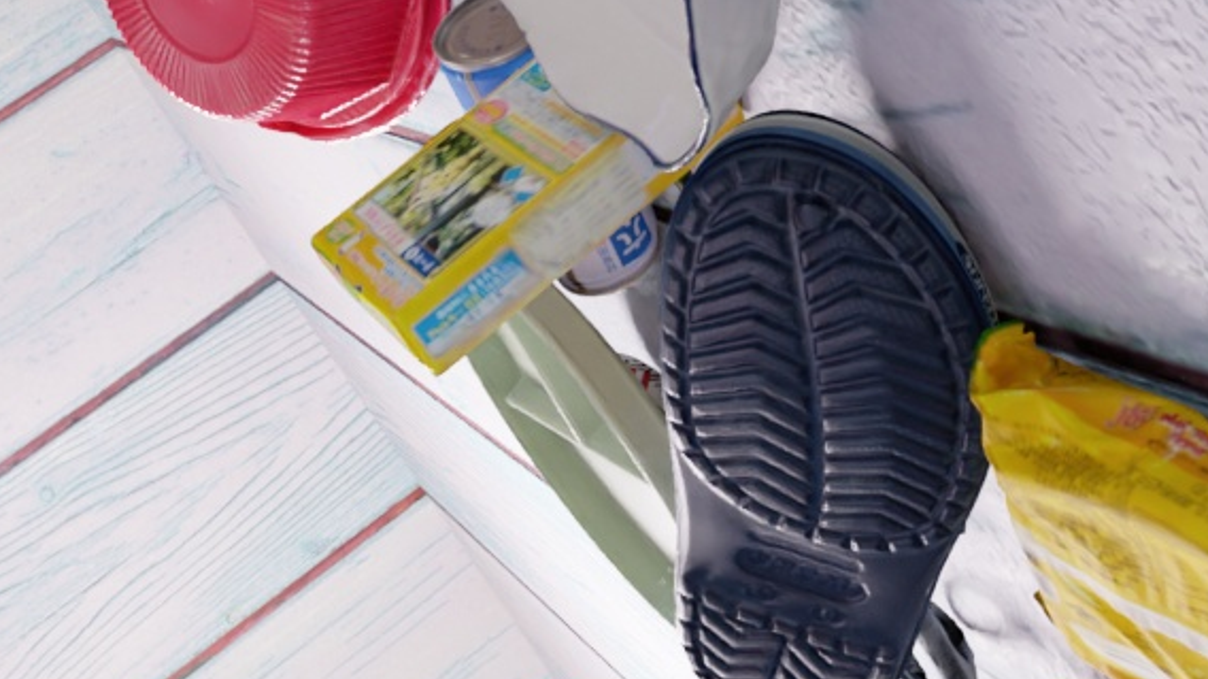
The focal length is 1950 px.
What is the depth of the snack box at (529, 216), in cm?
68.0
